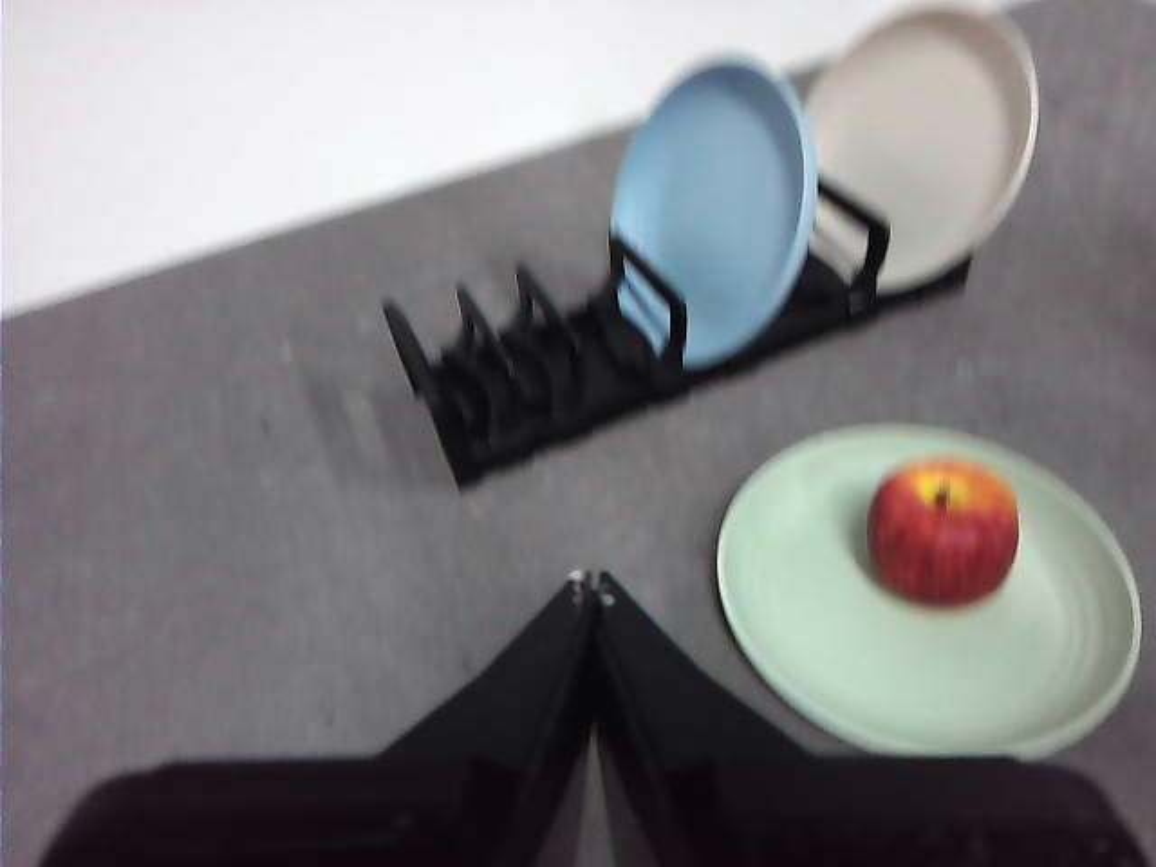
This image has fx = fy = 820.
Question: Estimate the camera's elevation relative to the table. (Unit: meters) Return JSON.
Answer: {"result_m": 0.392}

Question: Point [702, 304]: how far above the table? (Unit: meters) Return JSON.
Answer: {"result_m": 0.046}

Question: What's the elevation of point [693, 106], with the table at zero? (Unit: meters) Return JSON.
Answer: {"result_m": 0.139}

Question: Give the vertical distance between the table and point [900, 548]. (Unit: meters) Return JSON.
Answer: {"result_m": 0.041}

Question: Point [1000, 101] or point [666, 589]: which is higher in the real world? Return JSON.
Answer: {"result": "point [1000, 101]"}

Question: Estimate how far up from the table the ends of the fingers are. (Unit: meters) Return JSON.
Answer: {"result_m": 0.279}

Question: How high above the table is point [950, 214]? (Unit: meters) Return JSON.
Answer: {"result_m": 0.073}

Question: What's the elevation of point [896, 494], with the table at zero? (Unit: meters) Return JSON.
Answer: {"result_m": 0.058}

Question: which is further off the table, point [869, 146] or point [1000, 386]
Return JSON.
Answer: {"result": "point [869, 146]"}

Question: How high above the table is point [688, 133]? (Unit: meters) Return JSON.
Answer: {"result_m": 0.121}

